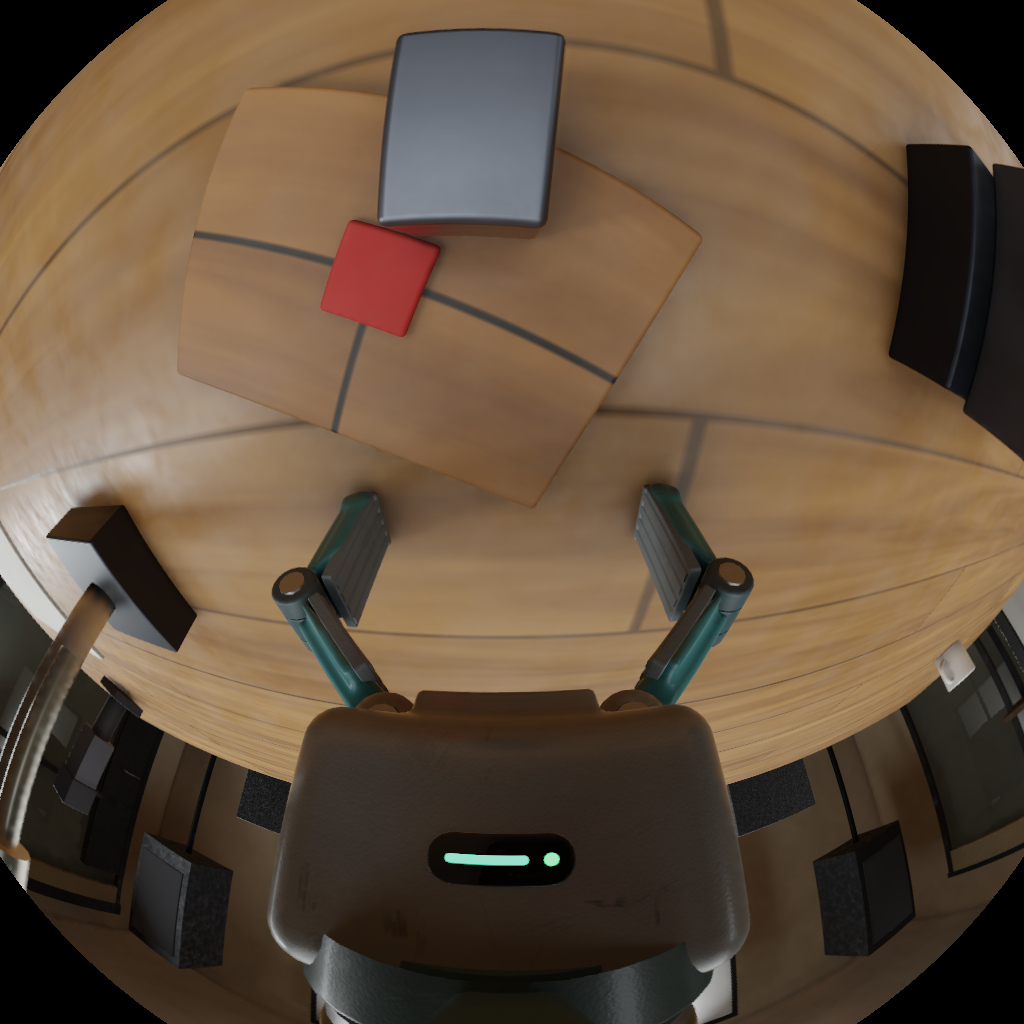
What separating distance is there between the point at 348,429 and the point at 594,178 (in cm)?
9.8

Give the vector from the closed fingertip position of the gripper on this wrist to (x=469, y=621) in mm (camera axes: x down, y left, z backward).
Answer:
(54, 20, -41)

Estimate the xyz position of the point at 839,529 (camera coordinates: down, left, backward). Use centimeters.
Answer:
(0.9, -17.3, -14.3)

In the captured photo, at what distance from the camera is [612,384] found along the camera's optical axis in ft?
0.318

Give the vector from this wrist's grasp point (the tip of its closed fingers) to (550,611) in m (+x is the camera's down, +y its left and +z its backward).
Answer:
(0.047, -0.019, -0.036)

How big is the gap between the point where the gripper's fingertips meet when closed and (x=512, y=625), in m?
0.071

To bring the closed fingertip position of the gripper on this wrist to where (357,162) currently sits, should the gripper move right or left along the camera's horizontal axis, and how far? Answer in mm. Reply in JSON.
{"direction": "left", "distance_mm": 38}

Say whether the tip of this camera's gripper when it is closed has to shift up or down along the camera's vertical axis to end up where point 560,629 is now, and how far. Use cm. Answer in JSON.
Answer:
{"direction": "down", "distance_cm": 6.0}

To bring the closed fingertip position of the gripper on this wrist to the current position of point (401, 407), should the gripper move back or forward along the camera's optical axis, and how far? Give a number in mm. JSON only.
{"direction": "back", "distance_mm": 36}

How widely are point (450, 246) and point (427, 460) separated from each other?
0.063m

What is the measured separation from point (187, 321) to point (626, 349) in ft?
0.451

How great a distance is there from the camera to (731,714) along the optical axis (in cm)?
29.4

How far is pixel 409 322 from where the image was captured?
0.275 feet

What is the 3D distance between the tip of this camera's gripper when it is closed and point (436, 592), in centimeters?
5.7

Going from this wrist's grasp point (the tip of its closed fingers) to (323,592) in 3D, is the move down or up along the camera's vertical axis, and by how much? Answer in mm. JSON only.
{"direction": "down", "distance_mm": 23}

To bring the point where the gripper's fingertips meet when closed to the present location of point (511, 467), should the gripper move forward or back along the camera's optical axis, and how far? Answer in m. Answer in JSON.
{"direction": "back", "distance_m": 0.023}

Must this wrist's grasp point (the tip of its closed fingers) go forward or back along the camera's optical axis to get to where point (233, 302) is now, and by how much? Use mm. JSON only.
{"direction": "back", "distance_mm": 61}

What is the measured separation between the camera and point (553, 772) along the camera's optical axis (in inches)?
1.71

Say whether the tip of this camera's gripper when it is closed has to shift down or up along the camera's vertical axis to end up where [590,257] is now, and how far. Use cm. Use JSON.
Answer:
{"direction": "up", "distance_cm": 6.3}

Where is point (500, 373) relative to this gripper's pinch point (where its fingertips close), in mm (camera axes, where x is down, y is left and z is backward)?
(-37, 3, 41)
